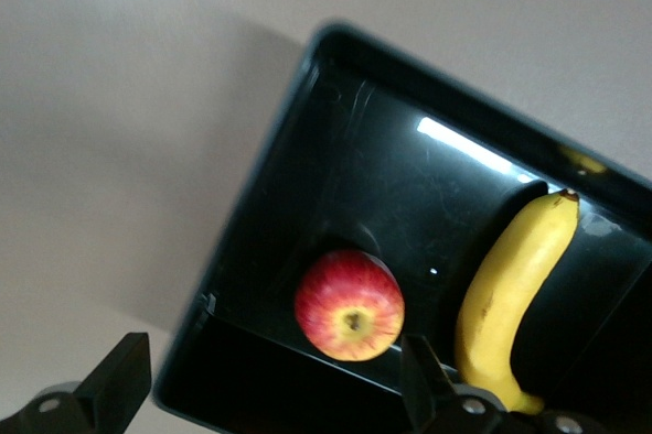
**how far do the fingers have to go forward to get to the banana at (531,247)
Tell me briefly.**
The banana at (531,247): 0.131 metres.

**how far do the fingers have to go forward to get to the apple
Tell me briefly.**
The apple: 0.105 metres.

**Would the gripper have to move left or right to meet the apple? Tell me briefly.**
right

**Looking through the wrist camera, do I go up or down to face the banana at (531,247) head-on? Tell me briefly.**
Looks like up.

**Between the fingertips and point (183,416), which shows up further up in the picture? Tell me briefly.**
The fingertips are further up in the picture.

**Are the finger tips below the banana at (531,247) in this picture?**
Yes.

